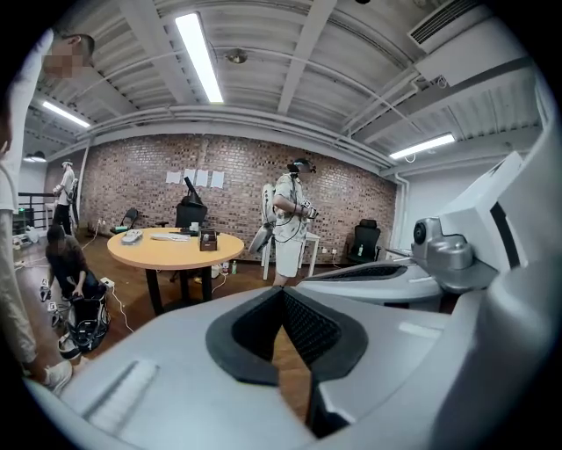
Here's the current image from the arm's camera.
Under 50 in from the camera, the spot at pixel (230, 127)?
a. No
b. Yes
a. No
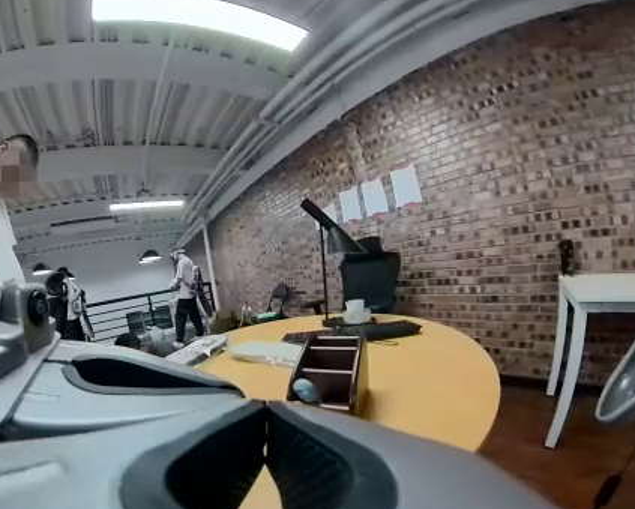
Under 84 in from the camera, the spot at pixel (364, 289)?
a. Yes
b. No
a. Yes
